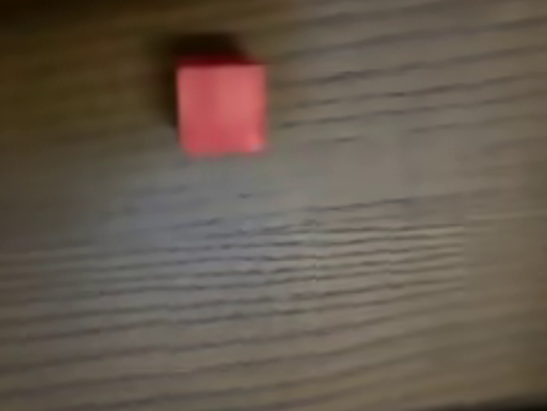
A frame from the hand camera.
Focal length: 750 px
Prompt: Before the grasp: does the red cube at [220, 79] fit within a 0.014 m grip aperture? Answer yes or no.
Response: no

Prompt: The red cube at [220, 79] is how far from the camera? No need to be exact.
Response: 0.22 m

